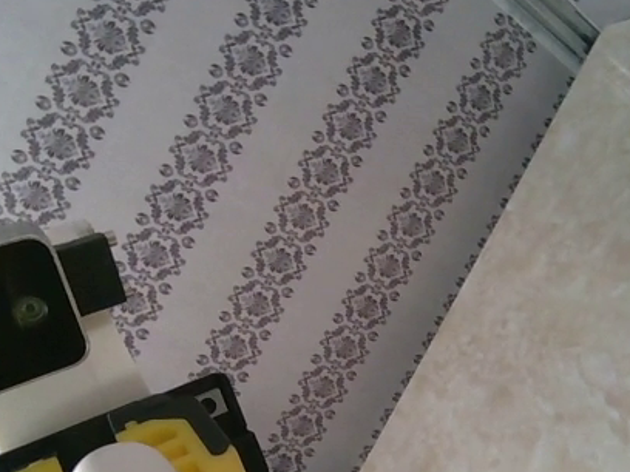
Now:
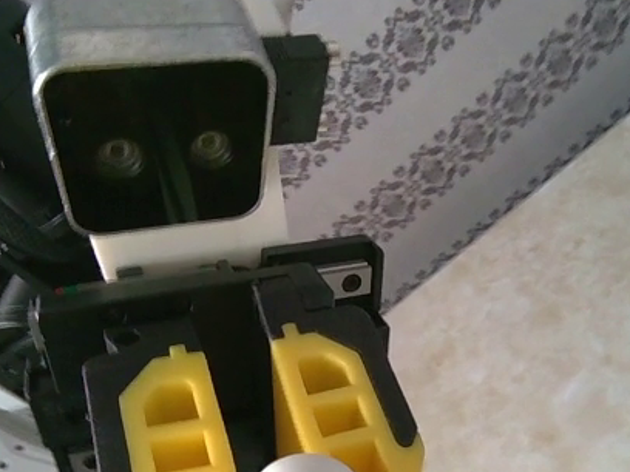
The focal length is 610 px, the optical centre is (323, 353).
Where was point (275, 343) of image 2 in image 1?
moved
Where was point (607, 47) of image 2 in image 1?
[469, 156]
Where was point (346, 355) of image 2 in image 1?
moved
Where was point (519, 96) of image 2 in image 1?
[413, 221]
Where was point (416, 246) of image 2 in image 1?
[381, 374]
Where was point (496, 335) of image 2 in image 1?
[465, 429]
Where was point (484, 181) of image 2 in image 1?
[416, 298]
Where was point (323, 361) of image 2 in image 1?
moved
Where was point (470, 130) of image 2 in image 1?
[384, 262]
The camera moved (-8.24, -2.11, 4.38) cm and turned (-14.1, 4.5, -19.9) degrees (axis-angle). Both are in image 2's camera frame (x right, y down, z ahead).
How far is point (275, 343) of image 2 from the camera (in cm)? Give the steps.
Same point in image 1: it moved, so can't triangulate
Depth by eye ≈ 13.9 cm
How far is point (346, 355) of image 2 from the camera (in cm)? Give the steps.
Same point in image 1: it moved, so can't triangulate
Depth by eye ≈ 13.9 cm
